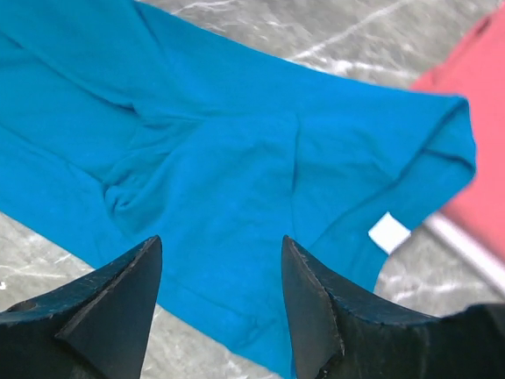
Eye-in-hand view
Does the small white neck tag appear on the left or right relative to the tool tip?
Right, judging by the image.
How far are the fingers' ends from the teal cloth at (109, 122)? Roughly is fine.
Looks like 8 inches.
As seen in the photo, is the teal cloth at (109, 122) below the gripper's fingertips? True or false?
False.
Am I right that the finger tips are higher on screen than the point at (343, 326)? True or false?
True.
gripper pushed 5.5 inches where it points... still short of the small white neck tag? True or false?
false
